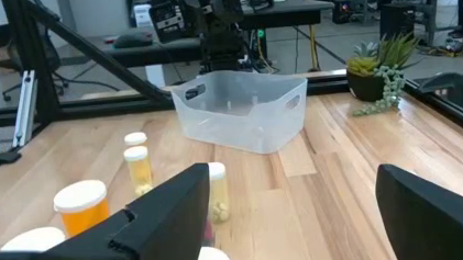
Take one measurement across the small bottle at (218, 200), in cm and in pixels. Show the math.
True size ≈ 6.9 cm
Opposite edges: (218, 162), (219, 223)
Size in pixels = √((219 − 218)² + (223 − 162)²) = 61 px
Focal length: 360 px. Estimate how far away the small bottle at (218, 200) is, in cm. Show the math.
Distance from the camera = focal length × true size ÷ size in pixels = 360 × 6.9 ÷ 61 = 40.7 cm
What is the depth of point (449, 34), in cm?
403.0
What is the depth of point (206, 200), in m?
0.100
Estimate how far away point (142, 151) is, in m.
0.424
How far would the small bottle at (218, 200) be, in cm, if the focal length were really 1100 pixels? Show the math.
Distance from the camera = focal length × true size ÷ size in pixels = 1100 × 6.9 ÷ 61 = 124.4 cm
